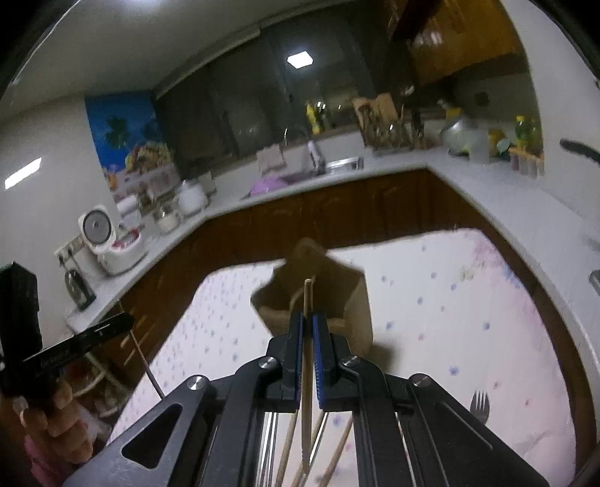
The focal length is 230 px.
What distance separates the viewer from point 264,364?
76 millimetres

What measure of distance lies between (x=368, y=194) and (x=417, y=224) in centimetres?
33.3

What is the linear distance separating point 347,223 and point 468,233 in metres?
0.872

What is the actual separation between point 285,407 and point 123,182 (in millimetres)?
2168

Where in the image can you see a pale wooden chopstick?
(306, 375)

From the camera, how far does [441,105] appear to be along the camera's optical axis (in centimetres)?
122.6

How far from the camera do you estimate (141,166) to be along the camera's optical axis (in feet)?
5.295

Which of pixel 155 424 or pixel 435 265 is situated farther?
pixel 435 265

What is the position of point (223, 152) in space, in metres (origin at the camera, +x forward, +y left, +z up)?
(1.949, 0.772, 0.999)

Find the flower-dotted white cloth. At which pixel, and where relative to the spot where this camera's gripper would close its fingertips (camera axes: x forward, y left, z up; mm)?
(450,318), offset (188, -239, -65)

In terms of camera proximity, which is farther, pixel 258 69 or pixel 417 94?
pixel 258 69

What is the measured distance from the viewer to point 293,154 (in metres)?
1.674

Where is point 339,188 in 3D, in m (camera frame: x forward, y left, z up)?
(1.209, -0.191, 0.371)

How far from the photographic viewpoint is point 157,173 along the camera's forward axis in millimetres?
1797

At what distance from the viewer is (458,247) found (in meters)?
0.441

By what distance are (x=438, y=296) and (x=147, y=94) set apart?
9.504ft

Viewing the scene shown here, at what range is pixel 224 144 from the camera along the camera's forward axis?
190.6 centimetres

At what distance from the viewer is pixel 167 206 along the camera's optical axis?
1.426 m
